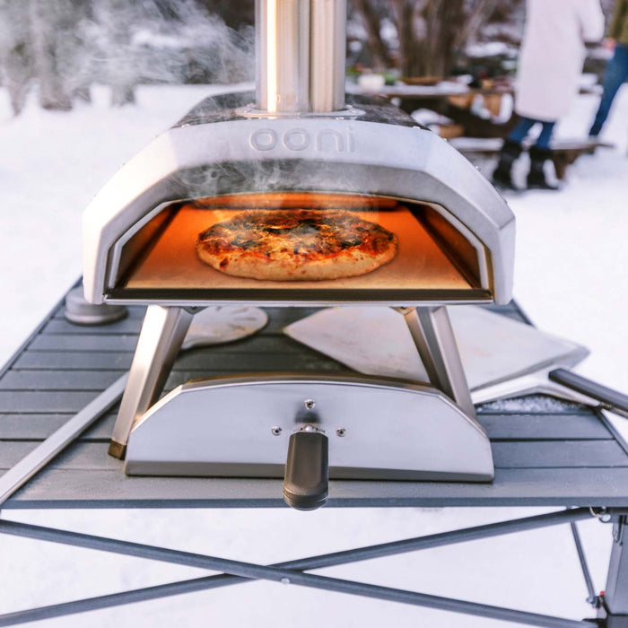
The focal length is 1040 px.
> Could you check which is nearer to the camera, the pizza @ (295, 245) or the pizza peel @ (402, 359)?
The pizza
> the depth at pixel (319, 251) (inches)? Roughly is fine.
43 inches
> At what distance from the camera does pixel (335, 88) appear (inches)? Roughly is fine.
43 inches
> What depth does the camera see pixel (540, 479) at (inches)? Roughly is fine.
42 inches
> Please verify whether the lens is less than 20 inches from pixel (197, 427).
No
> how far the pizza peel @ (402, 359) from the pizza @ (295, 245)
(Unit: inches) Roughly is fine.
11 inches
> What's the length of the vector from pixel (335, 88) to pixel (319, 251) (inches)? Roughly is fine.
7 inches
